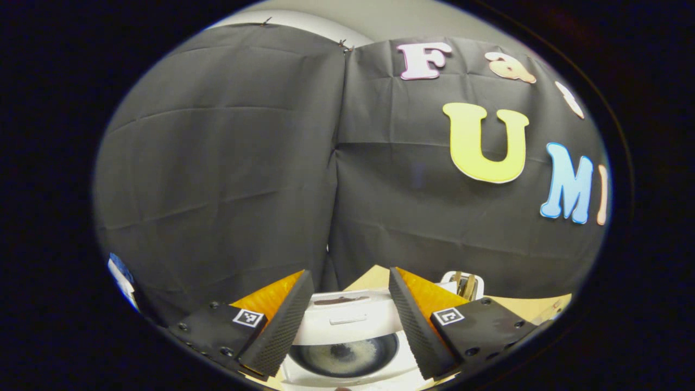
What's the camera's distance to pixel (288, 128)? Report lengths in mm. Return JSON.
Answer: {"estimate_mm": 636}
What distance is pixel (345, 75) from the camera at? Report lengths in mm. Return JSON.
Answer: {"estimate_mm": 745}
What depth does the camera see pixel (461, 196) at? Report lengths in mm. Return JSON.
Answer: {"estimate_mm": 538}
dist pixel (213, 164) to pixel (259, 91)? Report lengths in mm. Return JSON.
Answer: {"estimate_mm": 372}
Could you work out the distance between pixel (345, 75) and pixel (219, 121)? Report lengths in mm. Return JSON.
Answer: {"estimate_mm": 718}
Range to pixel (213, 164)? Report lengths in mm. Return JSON.
Answer: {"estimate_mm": 461}
